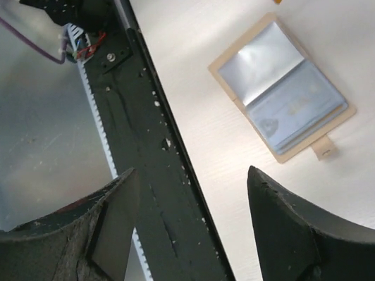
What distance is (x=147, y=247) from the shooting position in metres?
0.417

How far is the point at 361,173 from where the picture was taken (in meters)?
0.289

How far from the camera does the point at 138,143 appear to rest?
0.436 metres

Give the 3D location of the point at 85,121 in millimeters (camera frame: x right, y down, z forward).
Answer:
(-179, -34, 495)

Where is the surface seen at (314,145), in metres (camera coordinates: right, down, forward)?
(0.147, 0.006, 0.312)

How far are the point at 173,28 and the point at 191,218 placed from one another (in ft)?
0.928

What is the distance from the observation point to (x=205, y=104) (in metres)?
0.387

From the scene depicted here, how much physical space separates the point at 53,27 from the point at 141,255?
469mm

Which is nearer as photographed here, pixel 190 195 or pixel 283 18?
pixel 283 18

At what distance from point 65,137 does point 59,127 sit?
0.026 meters

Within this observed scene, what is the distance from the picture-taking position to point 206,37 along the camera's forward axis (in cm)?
39.1

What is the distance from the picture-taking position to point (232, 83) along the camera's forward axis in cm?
34.5

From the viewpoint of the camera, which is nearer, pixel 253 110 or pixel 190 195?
pixel 253 110

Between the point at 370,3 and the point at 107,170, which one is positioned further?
the point at 107,170

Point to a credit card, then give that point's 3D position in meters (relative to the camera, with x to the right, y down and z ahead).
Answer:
(296, 107), at (0.127, -0.038, 0.314)

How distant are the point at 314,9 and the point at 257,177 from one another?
286 mm

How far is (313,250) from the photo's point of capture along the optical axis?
0.214 feet

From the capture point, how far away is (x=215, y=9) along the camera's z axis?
38.6cm
